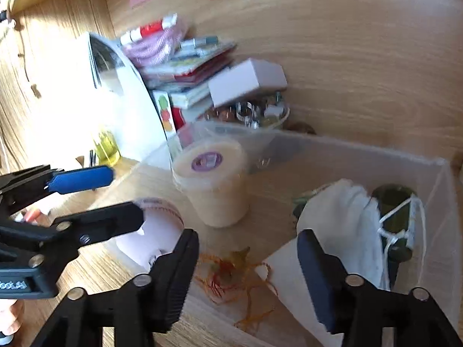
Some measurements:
Question: Horizontal position check: is the pink round case @ (151, 233) right or left of the white drawstring pouch in the image?
Answer: left

Question: The cream lidded tub @ (216, 184) stays where it is. Does the dark green bottle need to be moved left or right to reach it?
Answer: left

Question: From this view, does the cream lidded tub @ (216, 184) appear narrower than 1.1 inches?
Answer: nope

